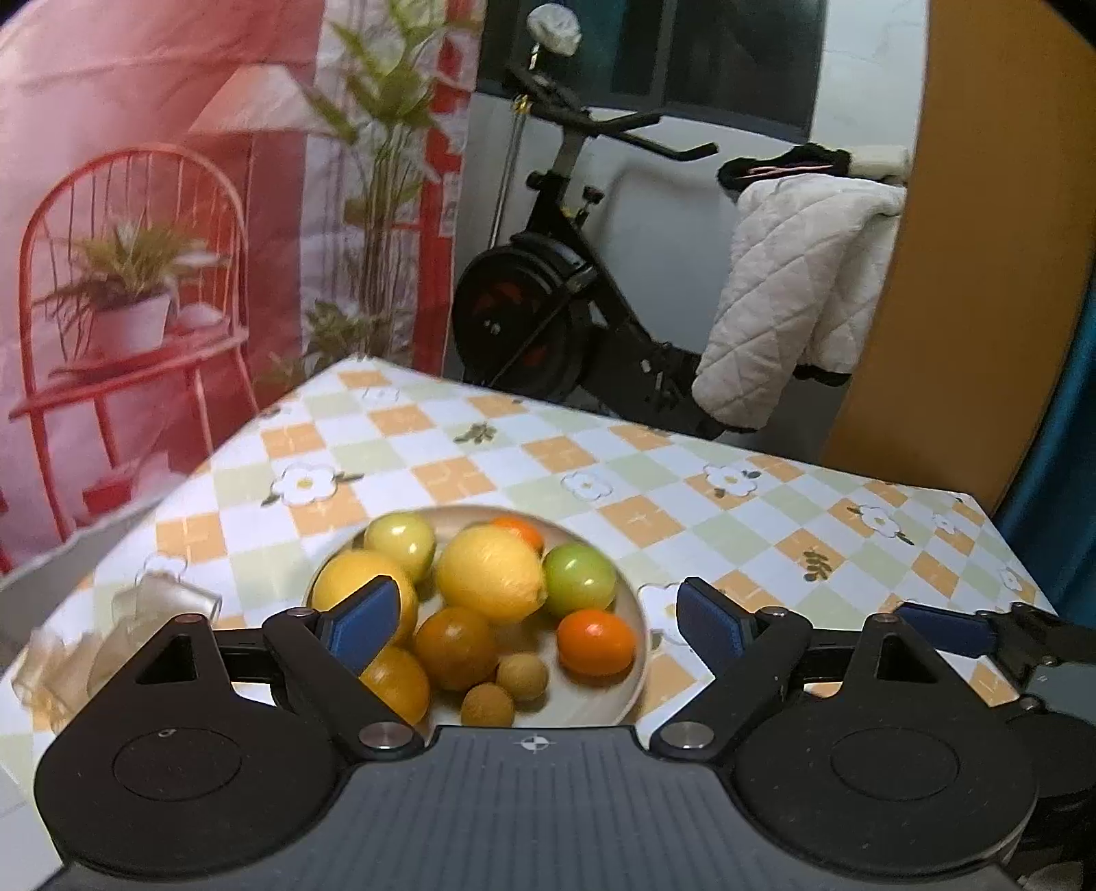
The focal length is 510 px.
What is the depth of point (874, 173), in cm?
67.9
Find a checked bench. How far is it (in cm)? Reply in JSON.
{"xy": [686, 507], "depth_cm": 43.7}
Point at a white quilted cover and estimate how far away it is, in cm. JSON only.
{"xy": [787, 296], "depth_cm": 75.2}
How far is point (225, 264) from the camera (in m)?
0.695
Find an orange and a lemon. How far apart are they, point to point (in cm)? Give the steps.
Orange: pixel (594, 643), depth ≈ 25.8 cm
Lemon: pixel (490, 573), depth ≈ 26.3 cm
Offset across the image ≈ 6.6 cm
Depth offset = 26.3 - 25.8 = 0.5 cm
Straight-line distance = √(offset across the image² + depth offset²) = √(6.6² + 0.5²) = 6.6 cm
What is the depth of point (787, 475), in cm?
51.3
